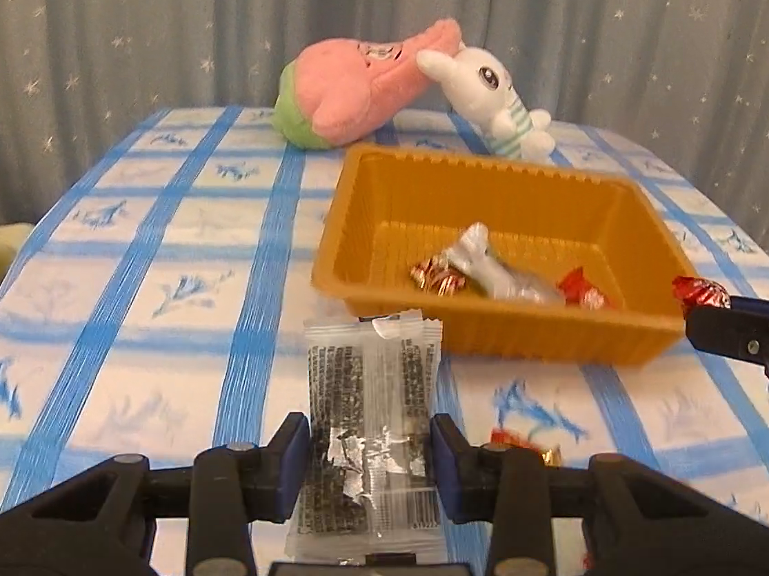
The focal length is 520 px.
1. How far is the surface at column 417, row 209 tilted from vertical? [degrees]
12 degrees.
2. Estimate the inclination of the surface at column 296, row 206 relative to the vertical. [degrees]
90 degrees.
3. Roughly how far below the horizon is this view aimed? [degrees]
36 degrees.
